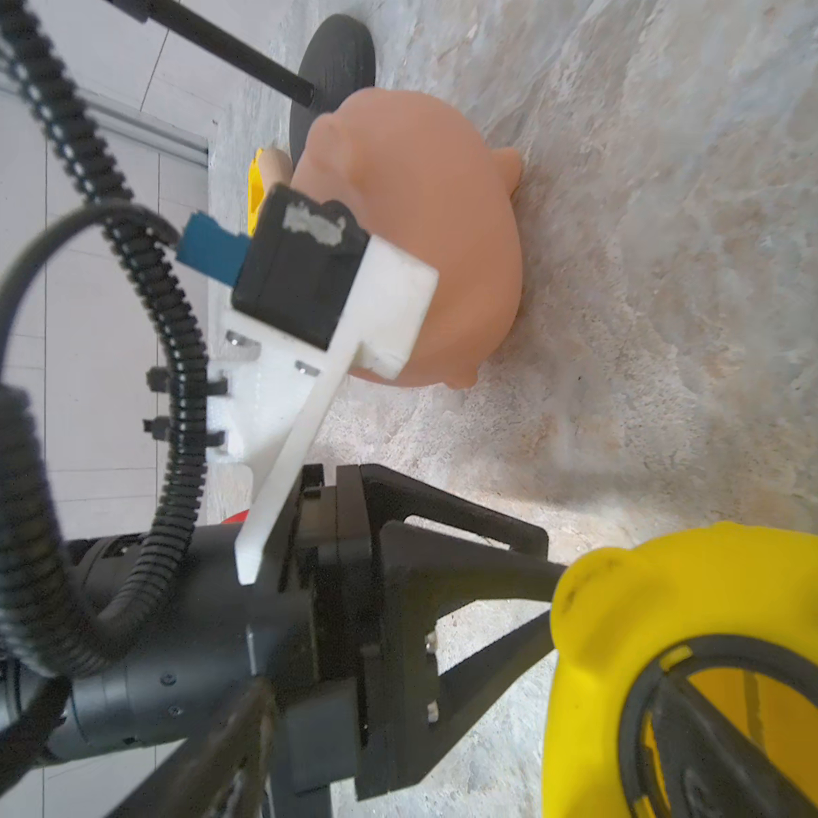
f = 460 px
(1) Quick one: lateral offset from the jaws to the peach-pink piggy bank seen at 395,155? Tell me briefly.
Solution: Around 2.6cm left.
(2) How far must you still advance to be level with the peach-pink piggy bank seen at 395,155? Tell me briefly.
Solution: That'd be 12.8cm.
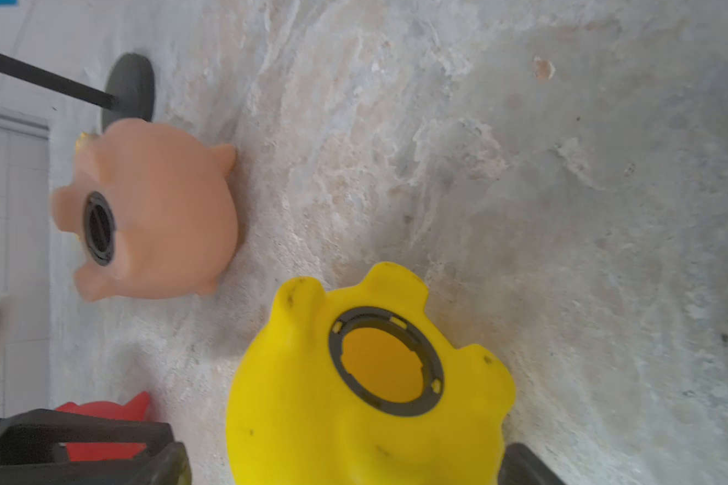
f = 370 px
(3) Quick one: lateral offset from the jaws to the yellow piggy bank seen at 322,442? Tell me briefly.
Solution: Around 0.6cm left.
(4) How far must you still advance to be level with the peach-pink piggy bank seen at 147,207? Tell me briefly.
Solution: That'd be 14.6cm.
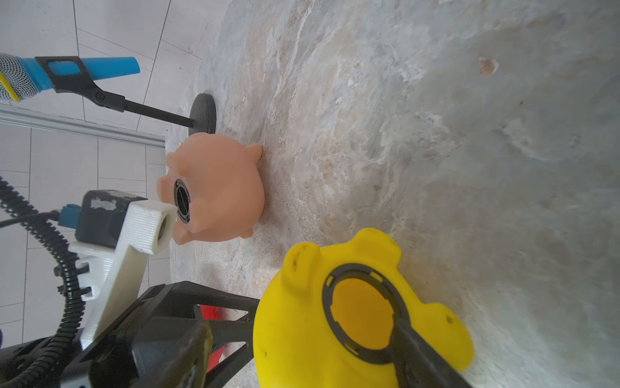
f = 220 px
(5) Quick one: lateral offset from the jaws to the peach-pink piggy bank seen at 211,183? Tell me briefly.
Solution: Around 8.8cm left.
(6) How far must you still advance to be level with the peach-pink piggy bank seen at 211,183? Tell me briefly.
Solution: That'd be 13.6cm.
